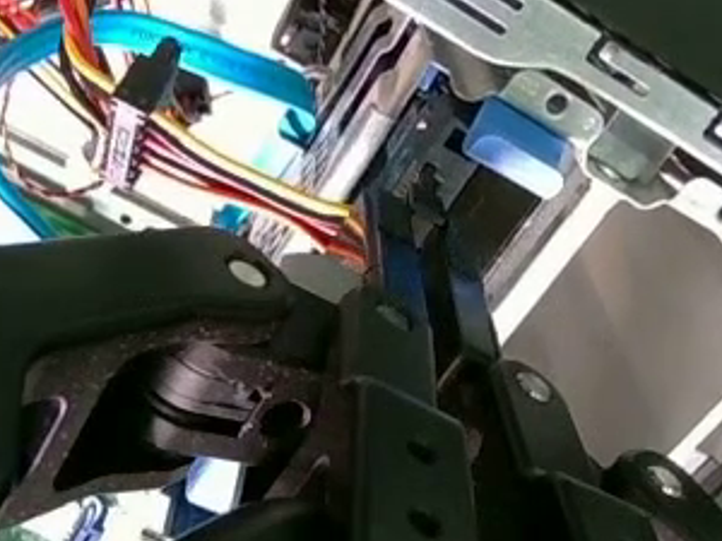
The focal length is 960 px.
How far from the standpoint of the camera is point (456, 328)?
13.3cm

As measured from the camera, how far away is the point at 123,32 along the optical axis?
0.607ft

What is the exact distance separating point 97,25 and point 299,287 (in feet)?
0.288

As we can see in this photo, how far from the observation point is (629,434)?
23.0cm

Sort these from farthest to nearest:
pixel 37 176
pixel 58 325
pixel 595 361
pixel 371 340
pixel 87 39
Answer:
pixel 37 176 > pixel 595 361 > pixel 87 39 > pixel 371 340 > pixel 58 325

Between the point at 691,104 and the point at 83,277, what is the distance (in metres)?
0.095

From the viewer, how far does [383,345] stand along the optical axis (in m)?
0.111

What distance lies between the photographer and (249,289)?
108mm

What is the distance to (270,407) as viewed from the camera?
0.113m

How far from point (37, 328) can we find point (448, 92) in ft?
0.322

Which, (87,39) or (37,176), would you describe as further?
(37,176)

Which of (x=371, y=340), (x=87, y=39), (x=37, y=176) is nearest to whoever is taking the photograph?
(x=371, y=340)

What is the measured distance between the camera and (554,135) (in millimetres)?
159

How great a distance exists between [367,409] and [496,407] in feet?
0.096

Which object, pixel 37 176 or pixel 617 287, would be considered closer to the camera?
pixel 617 287

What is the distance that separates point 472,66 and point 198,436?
0.081 meters

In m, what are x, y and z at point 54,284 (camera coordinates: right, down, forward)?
(-0.030, 0.001, 0.092)

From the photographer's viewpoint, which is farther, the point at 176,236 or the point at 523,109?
the point at 523,109

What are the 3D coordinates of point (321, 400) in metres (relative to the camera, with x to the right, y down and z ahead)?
(-0.005, 0.015, 0.107)

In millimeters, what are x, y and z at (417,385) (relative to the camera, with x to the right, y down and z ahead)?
(6, 13, 107)

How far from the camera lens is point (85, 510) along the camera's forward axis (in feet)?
1.239

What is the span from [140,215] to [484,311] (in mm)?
211

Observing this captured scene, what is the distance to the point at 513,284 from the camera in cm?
17.5
